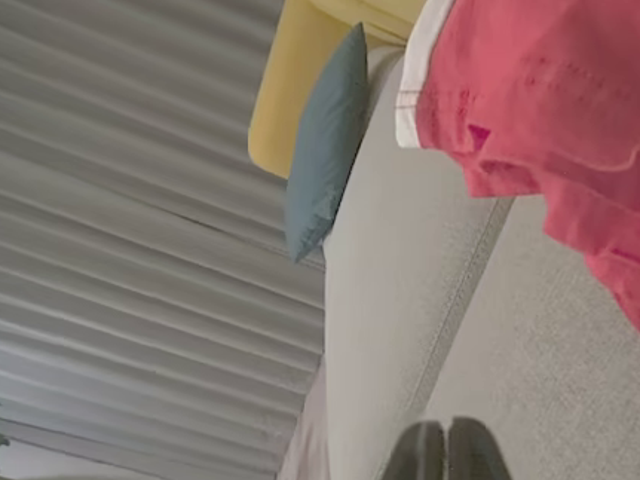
depth at the spot at pixel (x=306, y=167): 1.89 meters
depth at the spot at pixel (x=184, y=33): 3.74 meters
depth at the spot at pixel (x=48, y=369): 4.14 meters
depth at the spot at pixel (x=371, y=78): 2.01 meters
depth at the spot at pixel (x=622, y=109): 0.15 meters
depth at the spot at pixel (x=88, y=269): 4.00 meters
distance from camera to the spot at pixel (x=305, y=299): 4.00 meters
Euclidean the spot at pixel (x=371, y=78)–the spot at pixel (x=306, y=167): 0.32 meters
